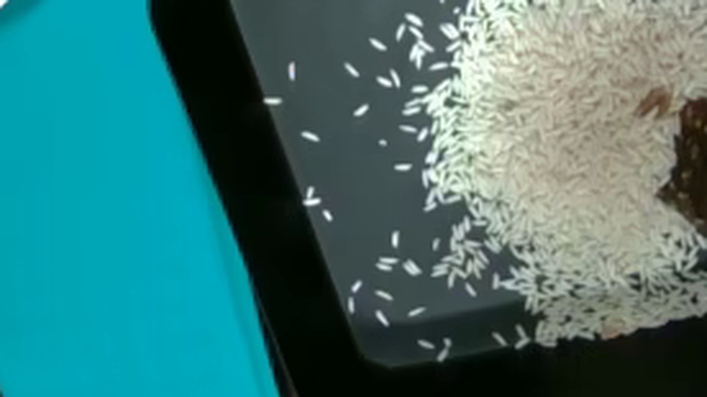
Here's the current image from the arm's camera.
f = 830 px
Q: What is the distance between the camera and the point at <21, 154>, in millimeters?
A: 338
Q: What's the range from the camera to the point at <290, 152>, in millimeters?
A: 309
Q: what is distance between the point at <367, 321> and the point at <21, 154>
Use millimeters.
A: 156
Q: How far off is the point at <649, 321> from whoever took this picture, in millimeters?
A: 295
